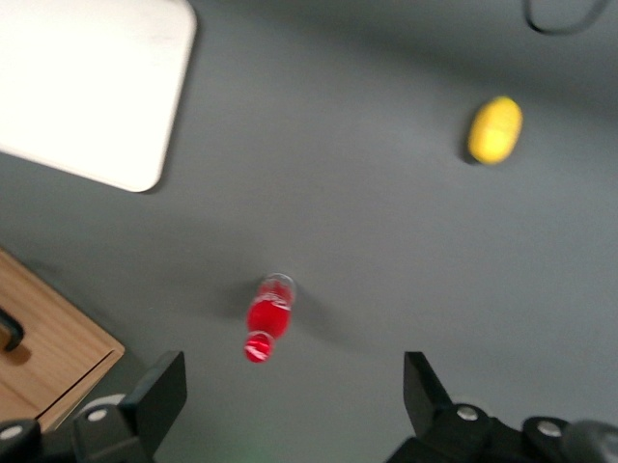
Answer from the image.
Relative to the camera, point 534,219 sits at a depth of 55.3 cm.
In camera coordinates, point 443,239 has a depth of 55.9 cm.
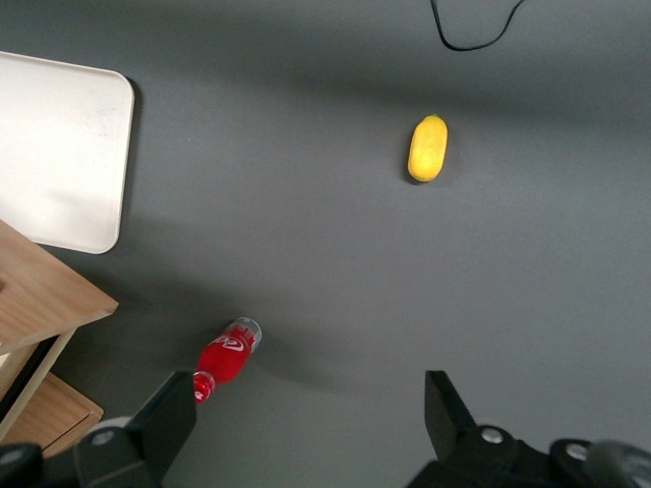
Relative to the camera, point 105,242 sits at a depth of 59.5 cm.
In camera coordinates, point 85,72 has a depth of 56.9 cm.
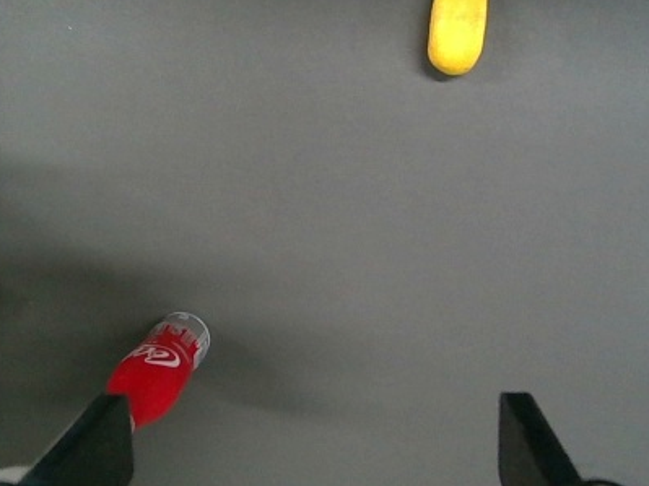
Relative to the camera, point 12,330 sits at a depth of 61.3 cm.
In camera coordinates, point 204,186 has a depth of 57.8 cm.
